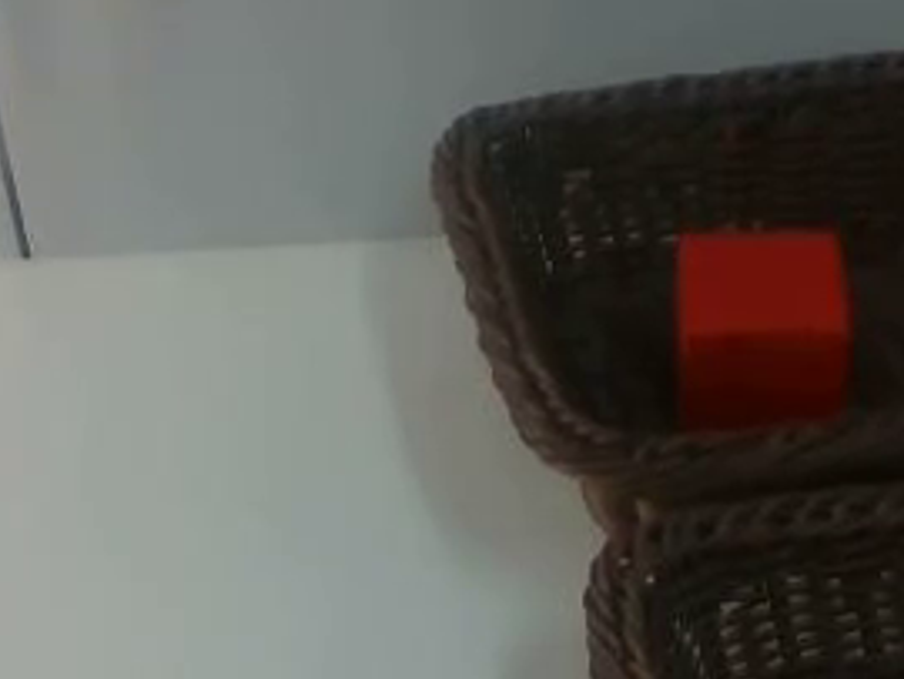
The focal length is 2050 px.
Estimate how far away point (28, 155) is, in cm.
70.8
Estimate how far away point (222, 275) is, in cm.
73.6
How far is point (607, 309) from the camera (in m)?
0.697
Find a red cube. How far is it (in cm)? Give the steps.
Position in the image: (765, 296)
Edges: (678, 331), (848, 331)
Size in pixels = 848 - 678 = 170 px
Real size ≈ 5.0 cm
Distance from the camera = focal length · real size / size in pixels = 2050 · 5.0 / 170 = 60.3 cm
